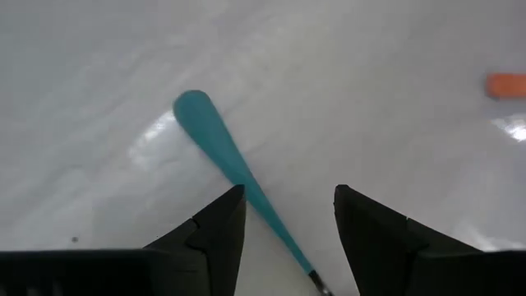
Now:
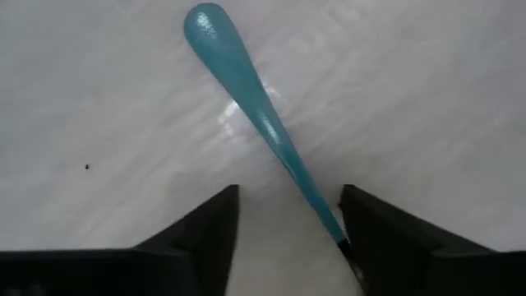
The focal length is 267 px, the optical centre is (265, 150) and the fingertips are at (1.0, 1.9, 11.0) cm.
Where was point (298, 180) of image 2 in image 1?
[273, 227]
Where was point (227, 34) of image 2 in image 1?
[210, 113]
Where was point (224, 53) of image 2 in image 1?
[208, 127]
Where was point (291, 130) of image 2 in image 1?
[265, 189]
